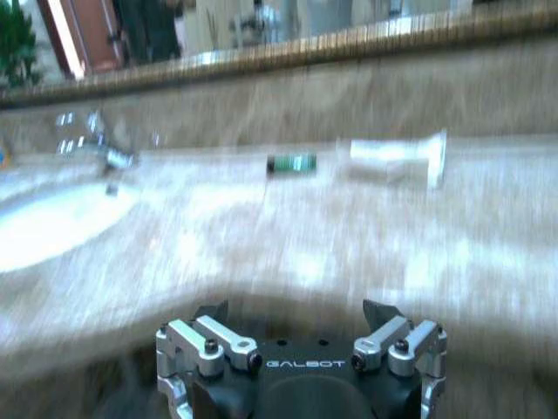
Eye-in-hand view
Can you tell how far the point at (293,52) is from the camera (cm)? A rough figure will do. approximately 61cm
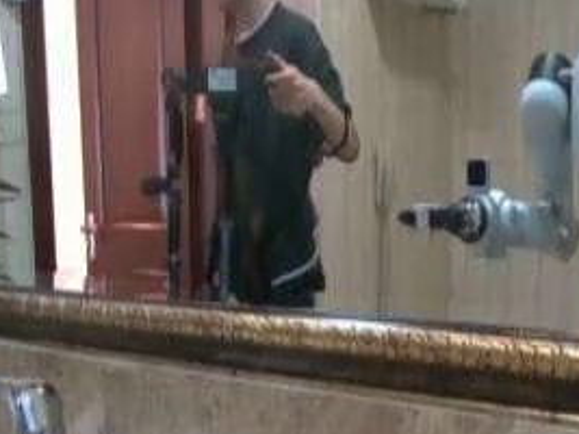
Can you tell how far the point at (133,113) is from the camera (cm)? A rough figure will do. approximately 294cm
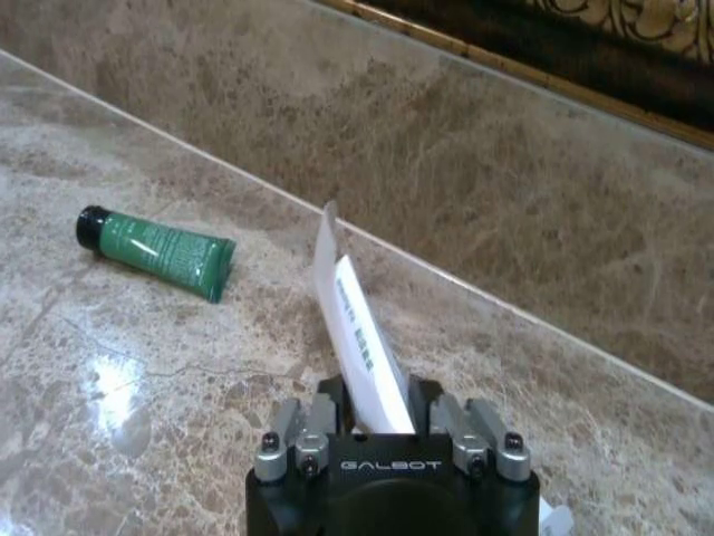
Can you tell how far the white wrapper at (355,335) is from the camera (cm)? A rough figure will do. approximately 19cm
